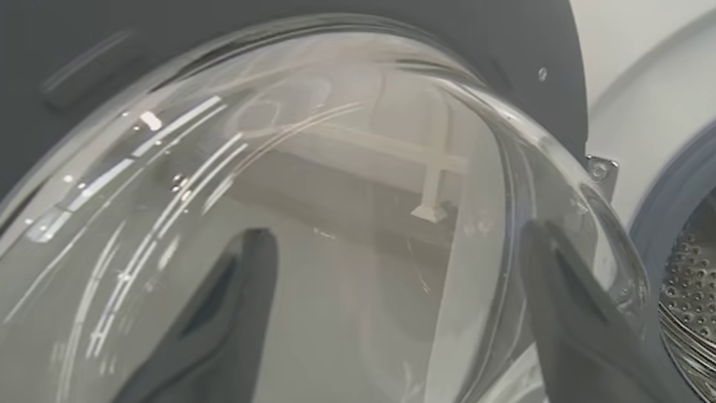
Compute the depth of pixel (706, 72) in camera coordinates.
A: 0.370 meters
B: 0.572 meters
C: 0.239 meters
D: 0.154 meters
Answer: A
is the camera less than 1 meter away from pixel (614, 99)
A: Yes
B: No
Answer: A
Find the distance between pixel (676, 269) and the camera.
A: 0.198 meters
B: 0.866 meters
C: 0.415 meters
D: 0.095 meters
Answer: C
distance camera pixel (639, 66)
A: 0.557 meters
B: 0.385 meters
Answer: B
